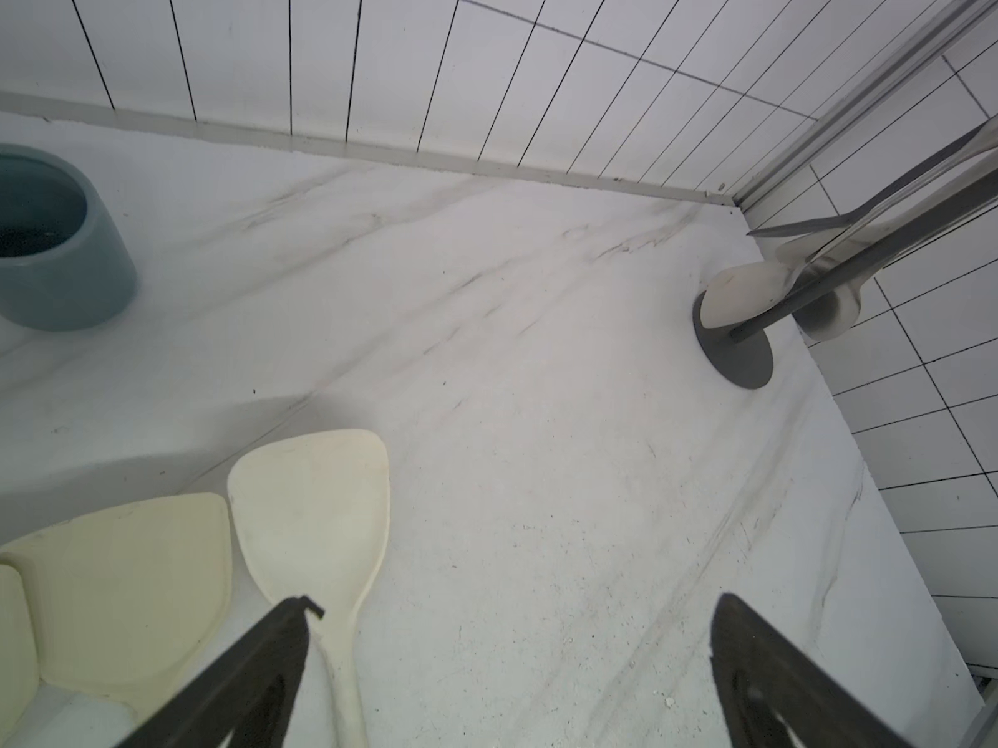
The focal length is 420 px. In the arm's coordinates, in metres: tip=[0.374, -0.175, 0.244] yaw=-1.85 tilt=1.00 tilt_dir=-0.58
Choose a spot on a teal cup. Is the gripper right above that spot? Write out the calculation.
Teal cup: pixel (0, 209)
Spot straight below the gripper: (352, 605)
Offset right in the image: about -0.232 m
Offset up in the image: about 0.196 m
Image right, in the arm's axes = (cos(yaw), sin(yaw)) = (cos(-1.85), sin(-1.85)) = (-0.276, -0.961)
Image up, in the arm's axes = (-sin(yaw), cos(yaw)) = (0.961, -0.276)
Move = offset right * image right + offset up * image up = -0.232 * (-0.276, -0.961) + 0.196 * (0.961, -0.276) = (0.252, 0.169) m
Goal = tip + move = (0.374, -0.175) + (0.252, 0.169) = (0.626, -0.006) m
Distance to move = sqrt(0.252^2 + 0.169^2) = 0.303 m
Lined up (within 0.02 m)? 0.303 >= 0.02, so no
